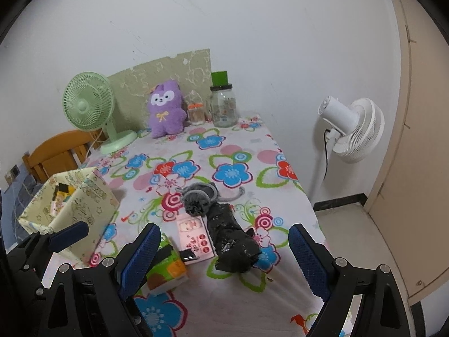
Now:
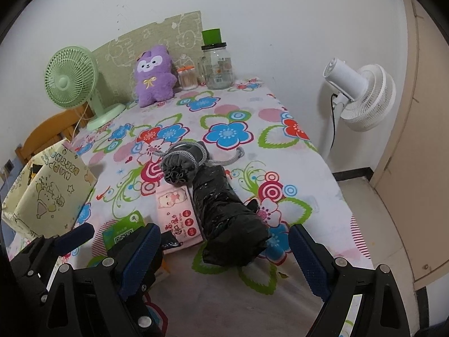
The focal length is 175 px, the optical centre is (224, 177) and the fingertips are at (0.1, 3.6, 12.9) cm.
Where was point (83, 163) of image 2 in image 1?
[109, 189]
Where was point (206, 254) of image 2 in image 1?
[216, 264]
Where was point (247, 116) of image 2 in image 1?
[248, 157]
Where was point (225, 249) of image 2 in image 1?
[230, 261]
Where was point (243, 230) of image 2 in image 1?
[243, 248]
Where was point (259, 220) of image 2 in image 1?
[254, 242]
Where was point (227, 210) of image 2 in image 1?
[232, 235]
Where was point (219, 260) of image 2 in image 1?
[226, 269]
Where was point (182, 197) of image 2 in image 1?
[198, 224]
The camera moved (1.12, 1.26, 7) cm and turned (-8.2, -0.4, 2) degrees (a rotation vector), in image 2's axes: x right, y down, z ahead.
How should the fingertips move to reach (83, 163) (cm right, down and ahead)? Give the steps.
In image 1: (109, 189)
Lens distortion: too large to triangulate
Estimated depth ≈ 21.5 cm
Right of the camera ≈ -23.0 cm
Down from the camera ≈ -2.3 cm
From the fingertips = (right, down, depth) - fingertips = (-23.0, -2.3, 21.5) - (0.1, 3.6, 12.9) = (-23.1, -5.9, 8.6) cm
Between the fingers? no
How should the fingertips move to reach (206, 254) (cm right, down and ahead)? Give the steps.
In image 1: (216, 264)
Lens distortion: too large to triangulate
Estimated depth ≈ 12.5 cm
Right of the camera ≈ -1.4 cm
Down from the camera ≈ 5.9 cm
From the fingertips = (right, down, depth) - fingertips = (-1.4, 5.9, 12.5) - (0.1, 3.6, 12.9) = (-1.5, 2.3, -0.4) cm
Between the fingers? no
